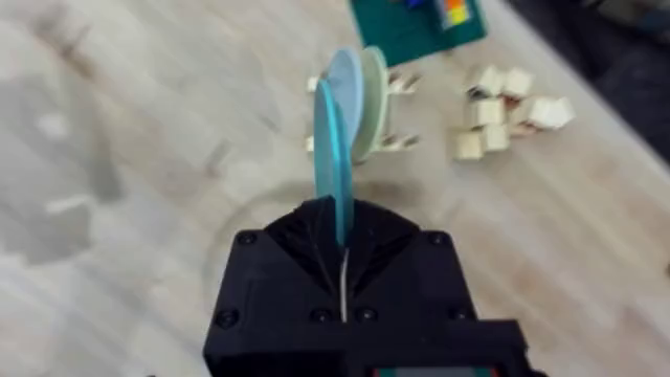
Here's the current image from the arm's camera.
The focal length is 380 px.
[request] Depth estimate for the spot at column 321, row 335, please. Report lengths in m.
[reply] 0.102 m
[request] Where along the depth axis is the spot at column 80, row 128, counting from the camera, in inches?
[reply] 16.2 in
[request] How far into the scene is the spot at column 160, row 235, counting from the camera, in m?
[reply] 0.424 m
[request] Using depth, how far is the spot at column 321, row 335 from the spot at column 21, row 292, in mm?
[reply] 448 mm
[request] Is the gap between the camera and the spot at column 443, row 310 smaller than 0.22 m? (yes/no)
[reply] Yes
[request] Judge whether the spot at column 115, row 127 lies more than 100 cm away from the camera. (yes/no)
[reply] No
